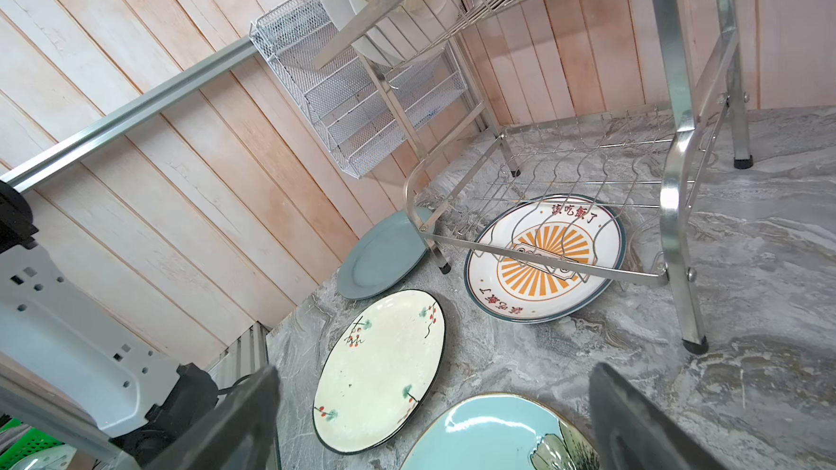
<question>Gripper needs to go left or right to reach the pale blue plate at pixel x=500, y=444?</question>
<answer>Looks like right.</answer>
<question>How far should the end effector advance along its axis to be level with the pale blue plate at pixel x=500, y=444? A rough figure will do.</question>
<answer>10 centimeters ahead.</answer>
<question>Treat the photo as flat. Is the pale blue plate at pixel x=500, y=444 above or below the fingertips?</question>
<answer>In the photo, the pale blue plate at pixel x=500, y=444 is below the fingertips.</answer>
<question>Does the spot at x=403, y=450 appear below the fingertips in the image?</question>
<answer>Yes.</answer>
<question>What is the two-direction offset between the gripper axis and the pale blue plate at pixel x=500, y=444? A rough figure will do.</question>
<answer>Go 6 centimeters to the right and 21 centimeters down.</answer>
